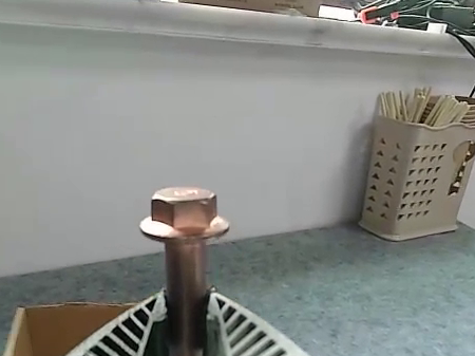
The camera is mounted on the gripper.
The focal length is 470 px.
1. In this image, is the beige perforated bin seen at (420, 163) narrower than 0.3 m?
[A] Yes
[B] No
[A]
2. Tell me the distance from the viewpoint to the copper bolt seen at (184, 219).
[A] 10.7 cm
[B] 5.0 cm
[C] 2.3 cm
[A]
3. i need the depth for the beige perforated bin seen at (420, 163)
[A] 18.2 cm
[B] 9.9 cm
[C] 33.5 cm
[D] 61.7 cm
[D]
